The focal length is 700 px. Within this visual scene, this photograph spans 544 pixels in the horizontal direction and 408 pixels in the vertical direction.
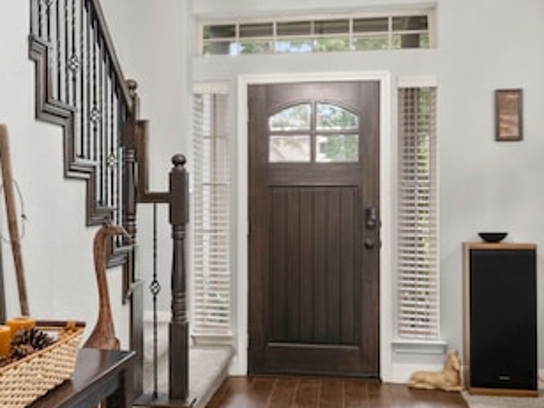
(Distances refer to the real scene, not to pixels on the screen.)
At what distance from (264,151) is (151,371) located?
70.4 inches

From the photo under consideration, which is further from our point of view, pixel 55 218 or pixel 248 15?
pixel 248 15

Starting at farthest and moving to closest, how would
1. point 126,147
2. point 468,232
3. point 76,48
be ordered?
point 468,232, point 126,147, point 76,48

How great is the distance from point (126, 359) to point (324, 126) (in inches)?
129

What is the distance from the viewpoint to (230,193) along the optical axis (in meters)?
4.92

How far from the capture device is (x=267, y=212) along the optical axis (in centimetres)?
486

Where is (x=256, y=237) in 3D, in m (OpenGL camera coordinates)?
(-0.11, -0.23, -4.87)

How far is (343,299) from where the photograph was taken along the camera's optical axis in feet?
15.9

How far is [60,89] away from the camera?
2464mm

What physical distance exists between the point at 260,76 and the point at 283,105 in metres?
0.26

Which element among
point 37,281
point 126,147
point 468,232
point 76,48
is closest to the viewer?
point 37,281

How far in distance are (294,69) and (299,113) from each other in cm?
31

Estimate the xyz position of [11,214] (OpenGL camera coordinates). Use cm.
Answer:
(-75, -3, -194)

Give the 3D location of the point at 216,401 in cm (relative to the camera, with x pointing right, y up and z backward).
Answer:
(-34, -118, -415)

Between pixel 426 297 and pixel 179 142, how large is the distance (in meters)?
1.98

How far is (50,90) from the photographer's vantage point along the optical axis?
230 centimetres

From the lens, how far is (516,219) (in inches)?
187

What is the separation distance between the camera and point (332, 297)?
4.84 meters

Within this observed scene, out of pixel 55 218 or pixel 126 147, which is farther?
pixel 126 147

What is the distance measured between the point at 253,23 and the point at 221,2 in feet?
0.92

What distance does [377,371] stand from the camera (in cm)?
483

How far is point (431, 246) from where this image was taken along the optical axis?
191 inches
